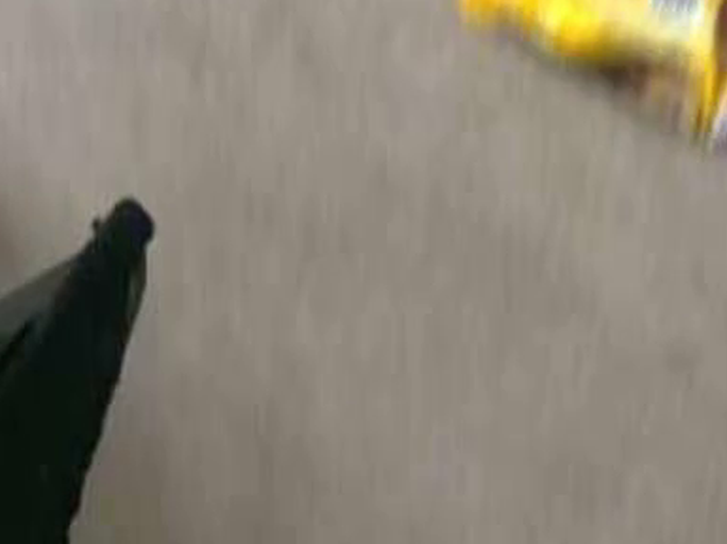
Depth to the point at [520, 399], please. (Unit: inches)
roughly 13.0 inches
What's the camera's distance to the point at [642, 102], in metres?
roughly 0.443 metres
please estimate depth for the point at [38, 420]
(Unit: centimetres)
roughly 10.2 centimetres
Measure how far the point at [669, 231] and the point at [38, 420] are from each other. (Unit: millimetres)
roughly 341 millimetres
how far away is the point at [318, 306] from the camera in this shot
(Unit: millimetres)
roughly 335 millimetres
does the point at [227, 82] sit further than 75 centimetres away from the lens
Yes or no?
no
